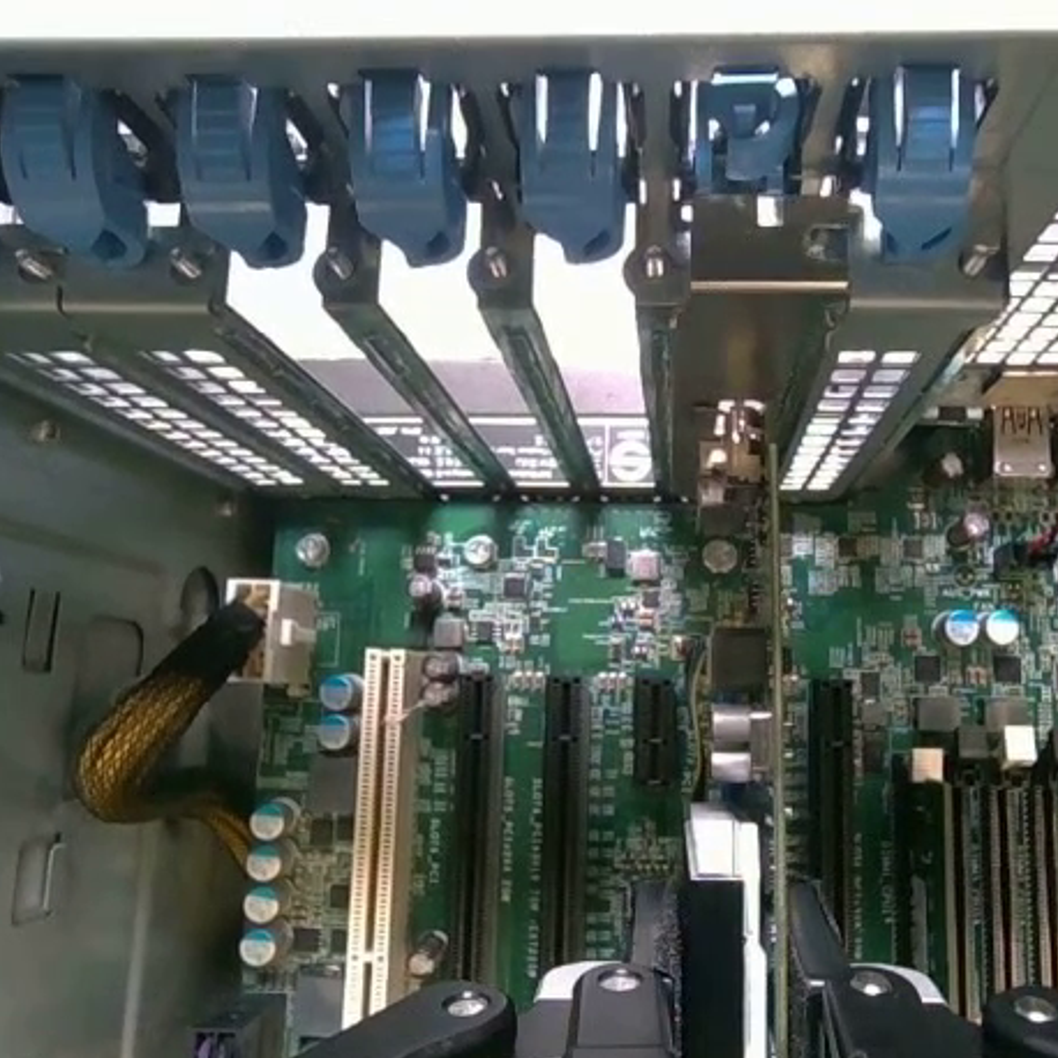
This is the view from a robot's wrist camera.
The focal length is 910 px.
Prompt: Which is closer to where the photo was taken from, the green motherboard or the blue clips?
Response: the blue clips

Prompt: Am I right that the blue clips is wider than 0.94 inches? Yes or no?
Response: no

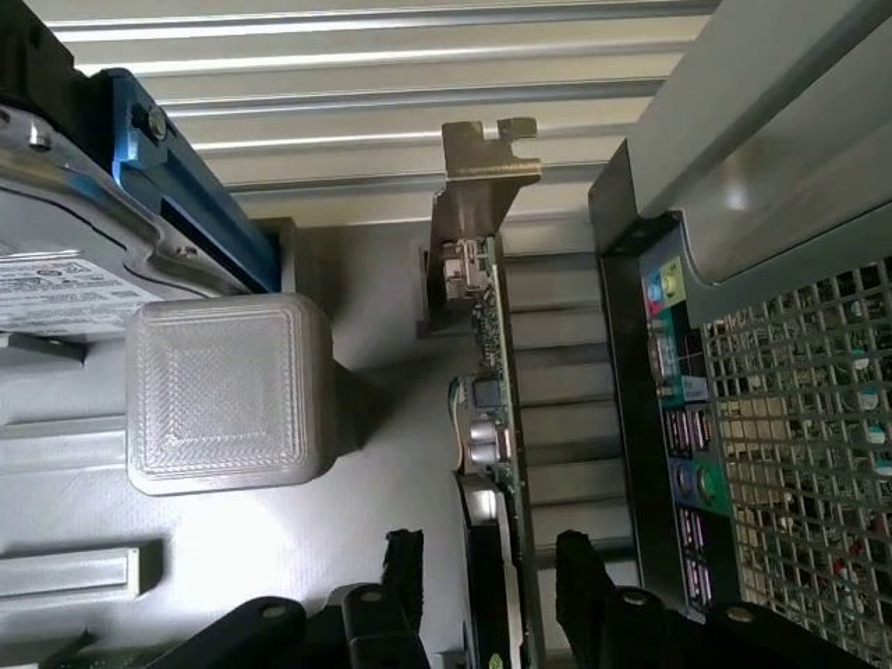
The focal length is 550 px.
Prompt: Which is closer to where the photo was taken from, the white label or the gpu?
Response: the white label

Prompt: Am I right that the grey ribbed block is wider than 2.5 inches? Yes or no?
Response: no

